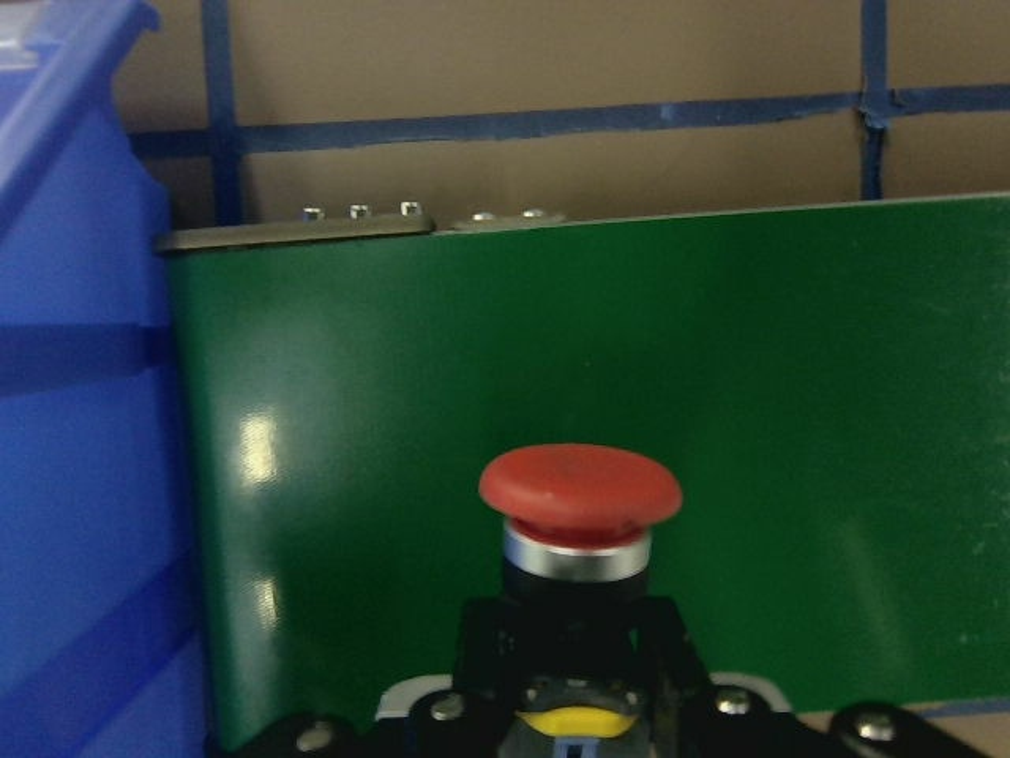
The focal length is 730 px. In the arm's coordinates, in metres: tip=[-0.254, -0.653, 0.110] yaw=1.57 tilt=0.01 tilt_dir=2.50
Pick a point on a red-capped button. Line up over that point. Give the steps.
Red-capped button: pixel (579, 496)
Going straight down, the gripper lands at: (565, 644)
Offset right in the image ~ 0.002 m
Offset up in the image ~ 0.036 m
Image right, in the arm's axes = (cos(yaw), sin(yaw)) = (cos(1.57), sin(1.57)) = (0.001, 1.000)
Image up, in the arm's axes = (-sin(yaw), cos(yaw)) = (-1.000, 0.001)
Move = offset right * image right + offset up * image up = 0.002 * (0.001, 1.000) + 0.036 * (-1.000, 0.001) = (-0.036, 0.002) m
New position = tip + move = (-0.254, -0.653) + (-0.036, 0.002) = (-0.290, -0.651) m
Distance to move = sqrt((-0.036)**2 + 0.002**2) = 0.036 m
Lined up to begin with (within 0.02 m)? 0.036 >= 0.02, so no
